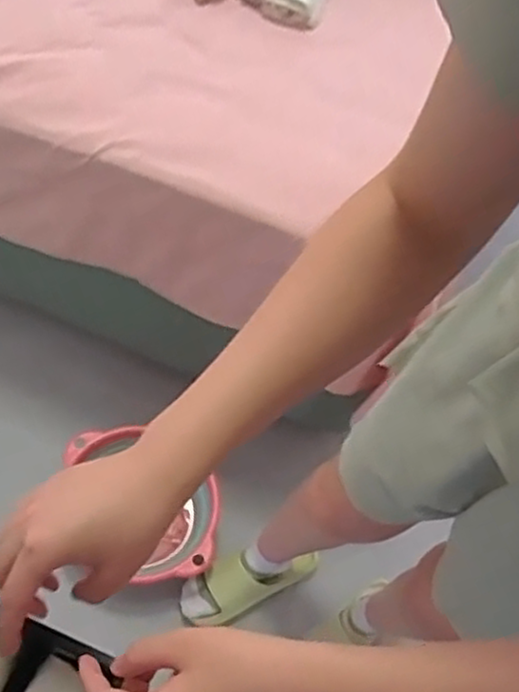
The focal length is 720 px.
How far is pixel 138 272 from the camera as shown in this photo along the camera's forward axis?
1.075 meters

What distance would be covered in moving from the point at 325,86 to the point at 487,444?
0.584 metres

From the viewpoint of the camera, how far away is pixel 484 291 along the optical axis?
1.911 feet

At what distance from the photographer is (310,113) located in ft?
3.176

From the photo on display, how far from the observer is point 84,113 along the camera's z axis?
935 mm

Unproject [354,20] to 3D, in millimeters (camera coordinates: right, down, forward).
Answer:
(113, -397, 1057)

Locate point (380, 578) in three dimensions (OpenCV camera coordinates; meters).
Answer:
(0.217, 0.419, 1.252)

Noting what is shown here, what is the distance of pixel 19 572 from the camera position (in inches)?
14.35

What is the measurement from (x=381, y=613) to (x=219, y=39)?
841 mm

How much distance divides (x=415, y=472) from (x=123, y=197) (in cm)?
53.4

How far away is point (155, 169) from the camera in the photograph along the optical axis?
0.917 m

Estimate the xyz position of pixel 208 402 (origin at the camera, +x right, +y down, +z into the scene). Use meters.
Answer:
(-0.029, 0.034, 0.399)

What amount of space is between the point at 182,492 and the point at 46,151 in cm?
67.6

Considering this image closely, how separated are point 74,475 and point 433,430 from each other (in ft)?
1.066

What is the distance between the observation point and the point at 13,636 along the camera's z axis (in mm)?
372

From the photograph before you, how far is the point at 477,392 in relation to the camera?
0.554 metres

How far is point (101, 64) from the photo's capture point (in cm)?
97.2
